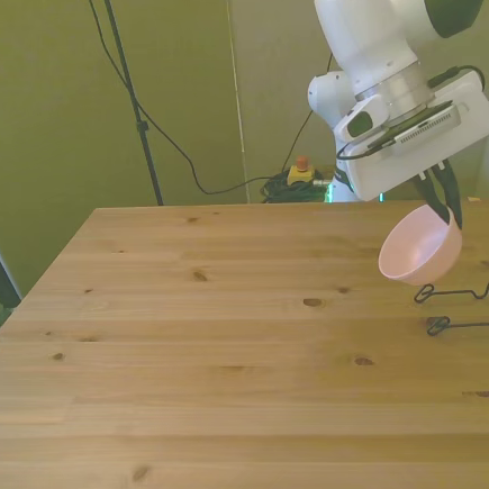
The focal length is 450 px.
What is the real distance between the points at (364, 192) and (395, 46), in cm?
17.5
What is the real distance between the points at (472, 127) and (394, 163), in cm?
10.5
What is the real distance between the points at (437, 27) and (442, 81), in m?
0.07
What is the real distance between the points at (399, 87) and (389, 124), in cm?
5.0
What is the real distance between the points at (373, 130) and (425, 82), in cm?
8.1
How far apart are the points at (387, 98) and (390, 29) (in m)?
0.07
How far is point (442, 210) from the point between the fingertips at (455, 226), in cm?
3.6
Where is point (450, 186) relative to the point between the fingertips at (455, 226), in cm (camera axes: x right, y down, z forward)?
-1.7, -5.2, -2.6
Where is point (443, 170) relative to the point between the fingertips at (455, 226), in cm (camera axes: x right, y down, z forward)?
-2.8, -7.2, -3.2
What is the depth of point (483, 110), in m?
0.55
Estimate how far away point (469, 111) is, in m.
0.55
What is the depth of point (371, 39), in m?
0.50
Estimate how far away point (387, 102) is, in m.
0.52
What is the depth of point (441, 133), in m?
0.56
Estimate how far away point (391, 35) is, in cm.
50.7
